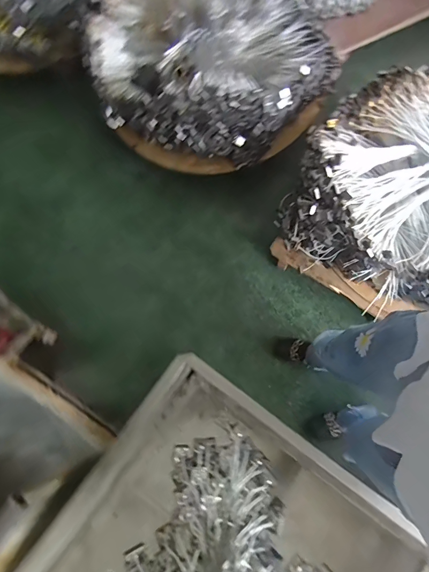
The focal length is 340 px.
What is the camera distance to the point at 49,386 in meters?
1.29

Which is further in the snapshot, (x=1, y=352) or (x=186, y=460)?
(x=1, y=352)

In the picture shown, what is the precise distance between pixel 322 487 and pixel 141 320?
94.2 cm

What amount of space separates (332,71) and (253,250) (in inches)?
34.43

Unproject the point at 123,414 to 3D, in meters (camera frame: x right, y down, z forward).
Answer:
(-0.338, 0.487, 1.344)

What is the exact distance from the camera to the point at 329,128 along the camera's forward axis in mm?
1185

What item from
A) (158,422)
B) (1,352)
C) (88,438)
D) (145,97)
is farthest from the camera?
(1,352)

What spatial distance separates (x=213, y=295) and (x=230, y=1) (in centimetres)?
141.2

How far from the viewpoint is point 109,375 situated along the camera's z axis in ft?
4.65

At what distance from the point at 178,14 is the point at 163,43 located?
0.13 meters

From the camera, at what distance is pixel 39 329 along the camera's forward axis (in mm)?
1413

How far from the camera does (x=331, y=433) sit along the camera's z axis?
1.25 m

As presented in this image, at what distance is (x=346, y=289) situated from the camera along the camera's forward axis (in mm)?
1303

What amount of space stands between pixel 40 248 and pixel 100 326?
0.48 metres

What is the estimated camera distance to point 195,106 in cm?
124.7

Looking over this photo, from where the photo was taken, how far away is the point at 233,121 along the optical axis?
1.29 m

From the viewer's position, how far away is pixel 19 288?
1498 mm

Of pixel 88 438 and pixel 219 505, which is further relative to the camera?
pixel 88 438

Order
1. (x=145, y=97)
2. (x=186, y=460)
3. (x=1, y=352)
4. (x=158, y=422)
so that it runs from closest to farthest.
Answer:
(x=186, y=460) < (x=158, y=422) < (x=145, y=97) < (x=1, y=352)

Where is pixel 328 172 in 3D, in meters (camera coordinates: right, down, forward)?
(0.365, -0.364, 1.063)

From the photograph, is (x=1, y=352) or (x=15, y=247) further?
(x=15, y=247)

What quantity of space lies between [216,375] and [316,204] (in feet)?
2.24

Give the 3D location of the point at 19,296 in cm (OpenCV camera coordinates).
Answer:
(-80.5, 4.0, 148.0)
